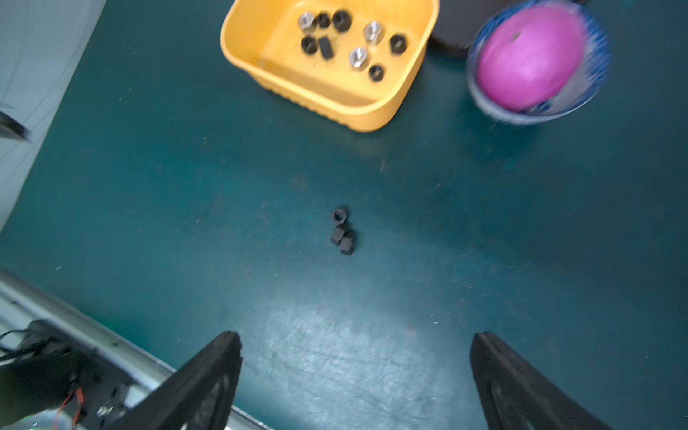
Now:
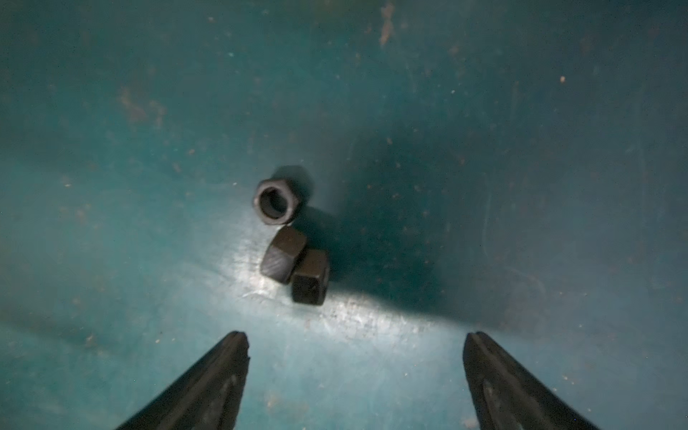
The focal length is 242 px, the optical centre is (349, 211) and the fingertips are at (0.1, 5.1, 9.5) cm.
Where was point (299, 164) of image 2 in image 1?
[348, 204]
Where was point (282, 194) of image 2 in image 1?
[341, 214]
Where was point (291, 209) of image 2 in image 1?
[344, 219]
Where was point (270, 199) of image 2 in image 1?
[336, 215]
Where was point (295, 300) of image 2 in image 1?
[340, 253]
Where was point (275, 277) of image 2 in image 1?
[333, 241]
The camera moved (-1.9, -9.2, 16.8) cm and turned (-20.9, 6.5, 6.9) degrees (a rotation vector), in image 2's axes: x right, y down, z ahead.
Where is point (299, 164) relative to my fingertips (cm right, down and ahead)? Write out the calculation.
Match in image 1: (348, 204)
Lens distortion: small
With the camera's turn undone = (348, 204) rotated by (20.9, -6.5, -6.9) degrees = (312, 112)
Parallax in y = 112 - 164 = -52 px
Pixels from centre = 112 - 211 = -99 px
Depth = (focal length × move down - pixels from centre × move ahead) / parallax = (242 × (-9.2) - (-99) × 16.8) / (-52) = (-2226.4 - (-1663.2)) / (-52) = -563.2 / (-52) = 10.8 cm
Right of the camera = (x - centre x) × depth / focal length = (299 - 349) × 10.8 / 242 = -2.2 cm
Down from the camera = (y - centre y) × depth / focal length = (164 - 211) × 10.8 / 242 = -2.1 cm
Offset = (right, down, depth) - fingertips = (-2.2, -2.1, 10.8) - (0.1, 5.1, 9.5) = (-2.3, -7.2, 1.3) cm
Between the fingers? no
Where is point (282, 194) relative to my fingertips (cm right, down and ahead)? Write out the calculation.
Match in image 1: (341, 214)
Lens distortion: small
With the camera's turn undone = (341, 214) rotated by (20.9, -6.5, -6.9) degrees = (306, 124)
Parallax in y = 124 - 194 = -70 px
Pixels from centre = 124 - 211 = -87 px
Depth = (focal length × move down - pixels from centre × move ahead) / parallax = (242 × (-9.2) - (-87) × 16.8) / (-70) = (-2226.4 - (-1461.6)) / (-70) = -764.8 / (-70) = 10.9 cm
Right of the camera = (x - centre x) × depth / focal length = (282 - 349) × 10.9 / 242 = -3.0 cm
Down from the camera = (y - centre y) × depth / focal length = (194 - 211) × 10.9 / 242 = -0.8 cm
Offset = (right, down, depth) - fingertips = (-3.0, -0.8, 10.9) - (0.1, 5.1, 9.5) = (-3.1, -5.9, 1.4) cm
Between the fingers? no
